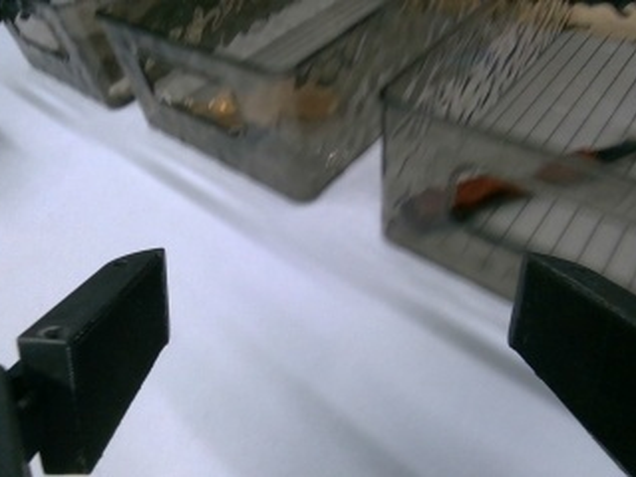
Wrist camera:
[request] Say which is nearer to the lens: point 249,245 or point 22,384.
a) point 249,245
b) point 22,384
[reply] b
[request] From where this photo was taken, how far away is point 326,44?
a) 18.4 cm
b) 4.0 cm
c) 39.5 cm
d) 8.5 cm
[reply] a
[request] quick check: point 509,303 or point 384,450 closer to cam?
a) point 384,450
b) point 509,303
[reply] a
[request] Please report the distance between the lens and point 124,213.
a) 5.1 cm
b) 52.3 cm
c) 24.0 cm
d) 11.0 cm
[reply] c
[request] In this picture, how far from the camera is point 271,181?
a) 85.1 cm
b) 35.8 cm
c) 55.2 cm
d) 23.2 cm
[reply] d
[request] What is the true 3D distance from point 22,384 to point 124,213?
a) 27.9 cm
b) 9.6 cm
c) 19.6 cm
d) 13.7 cm
[reply] c
[request] what is distance between point 249,245 and point 384,450
a) 7.1 cm
b) 4.5 cm
c) 11.2 cm
d) 17.6 cm
[reply] c
